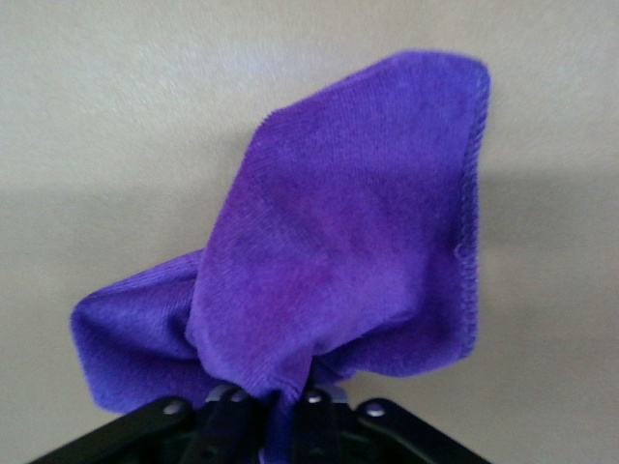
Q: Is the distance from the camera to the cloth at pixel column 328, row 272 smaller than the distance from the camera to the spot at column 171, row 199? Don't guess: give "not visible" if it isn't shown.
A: Yes
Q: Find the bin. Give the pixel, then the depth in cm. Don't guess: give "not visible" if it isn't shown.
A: not visible
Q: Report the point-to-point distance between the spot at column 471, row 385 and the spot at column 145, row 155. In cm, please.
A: 16.9 centimetres
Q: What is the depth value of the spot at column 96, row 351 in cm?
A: 15.0 centimetres
